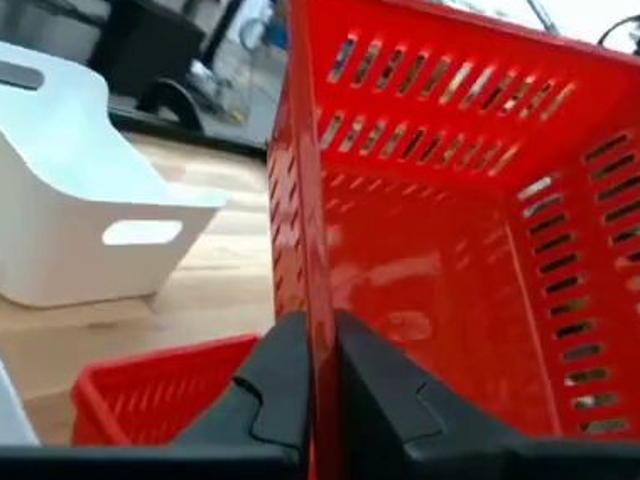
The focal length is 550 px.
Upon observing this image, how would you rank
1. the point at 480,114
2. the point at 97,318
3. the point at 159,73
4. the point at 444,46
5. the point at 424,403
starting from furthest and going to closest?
the point at 159,73 > the point at 97,318 > the point at 480,114 > the point at 444,46 > the point at 424,403

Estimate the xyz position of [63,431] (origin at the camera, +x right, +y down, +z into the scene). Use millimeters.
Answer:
(-122, 91, 247)

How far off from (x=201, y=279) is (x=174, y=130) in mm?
287

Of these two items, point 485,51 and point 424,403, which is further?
point 485,51

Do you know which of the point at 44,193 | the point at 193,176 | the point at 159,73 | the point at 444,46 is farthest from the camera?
the point at 159,73

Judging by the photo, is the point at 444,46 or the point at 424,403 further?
the point at 444,46

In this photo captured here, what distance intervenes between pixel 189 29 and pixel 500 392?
3.705 metres

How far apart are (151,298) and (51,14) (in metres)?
3.888

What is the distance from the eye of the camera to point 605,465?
37mm

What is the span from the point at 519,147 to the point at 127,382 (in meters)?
0.177

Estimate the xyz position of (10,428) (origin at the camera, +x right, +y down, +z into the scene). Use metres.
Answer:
(-0.091, 0.055, 0.152)

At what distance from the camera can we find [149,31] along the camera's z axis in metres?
3.300

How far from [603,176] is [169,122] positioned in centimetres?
55.1

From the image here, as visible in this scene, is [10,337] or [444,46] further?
[10,337]

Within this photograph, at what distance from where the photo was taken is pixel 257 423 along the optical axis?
61mm

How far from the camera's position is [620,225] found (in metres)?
0.185

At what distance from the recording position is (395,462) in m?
0.061

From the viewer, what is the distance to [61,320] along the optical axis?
1.006ft

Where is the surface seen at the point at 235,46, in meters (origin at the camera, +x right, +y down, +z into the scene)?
(-0.707, -1.602, 4.484)

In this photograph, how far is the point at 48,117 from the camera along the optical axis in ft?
1.388

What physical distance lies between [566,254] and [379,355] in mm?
138

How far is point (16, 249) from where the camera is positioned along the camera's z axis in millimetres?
277

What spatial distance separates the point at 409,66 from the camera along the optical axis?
0.178 m
